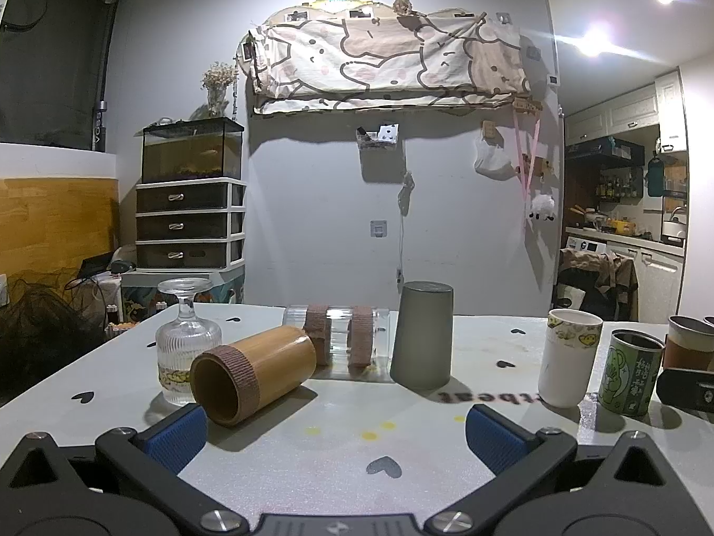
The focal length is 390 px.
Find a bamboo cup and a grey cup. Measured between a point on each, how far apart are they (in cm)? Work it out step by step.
Bamboo cup: pixel (254, 376), depth ≈ 33.9 cm
Grey cup: pixel (422, 335), depth ≈ 43.2 cm
Offset in the image plane ≈ 17.1 cm
Depth offset = 43.2 - 33.9 = 9.3 cm
Total distance = √(offset in the image plane² + depth offset²) = √(17.1² + 9.3²) = 19.5 cm
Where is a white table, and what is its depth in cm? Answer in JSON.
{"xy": [317, 453], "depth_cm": 31.7}
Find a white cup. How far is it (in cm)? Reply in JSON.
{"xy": [569, 358], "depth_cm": 35.3}
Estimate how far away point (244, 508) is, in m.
0.246
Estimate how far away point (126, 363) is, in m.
0.475
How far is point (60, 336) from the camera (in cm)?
78.5
